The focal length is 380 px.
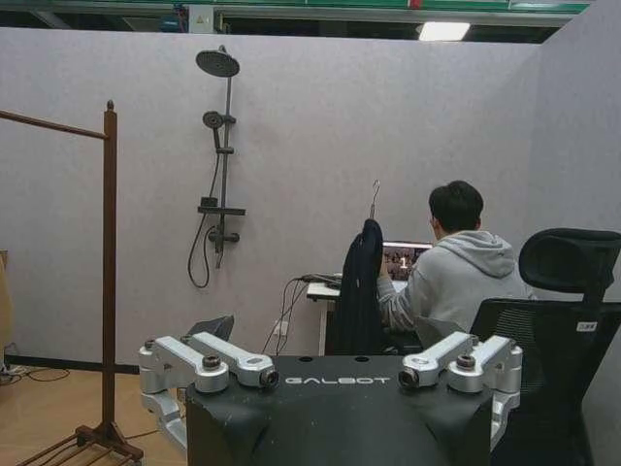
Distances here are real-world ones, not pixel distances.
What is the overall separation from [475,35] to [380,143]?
375.9 cm

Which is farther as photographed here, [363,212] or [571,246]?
[363,212]

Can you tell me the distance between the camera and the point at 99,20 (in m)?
4.826

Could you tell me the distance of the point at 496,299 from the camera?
964 millimetres

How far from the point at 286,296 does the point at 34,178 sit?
5.871ft

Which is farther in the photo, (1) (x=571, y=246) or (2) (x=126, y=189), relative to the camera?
(2) (x=126, y=189)

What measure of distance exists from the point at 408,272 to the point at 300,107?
1.157 metres

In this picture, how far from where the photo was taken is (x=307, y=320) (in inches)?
92.51

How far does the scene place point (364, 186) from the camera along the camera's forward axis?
2289 mm

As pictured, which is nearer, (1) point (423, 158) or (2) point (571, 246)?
(2) point (571, 246)

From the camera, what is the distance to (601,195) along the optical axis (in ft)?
5.302

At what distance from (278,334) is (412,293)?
1.269m

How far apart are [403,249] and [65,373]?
2.266m

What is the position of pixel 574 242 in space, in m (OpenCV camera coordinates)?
(0.638, 0.015, 0.896)

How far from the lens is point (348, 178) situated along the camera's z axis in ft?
7.517

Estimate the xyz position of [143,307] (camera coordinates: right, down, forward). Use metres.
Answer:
(-1.043, 0.457, 2.425)

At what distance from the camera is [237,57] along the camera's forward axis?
7.476 feet

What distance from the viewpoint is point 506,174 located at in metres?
2.232

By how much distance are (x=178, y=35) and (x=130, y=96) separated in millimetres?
473

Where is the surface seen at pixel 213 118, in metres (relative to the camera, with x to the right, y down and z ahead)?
(-0.514, -0.653, 2.115)

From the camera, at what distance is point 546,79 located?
208.1cm
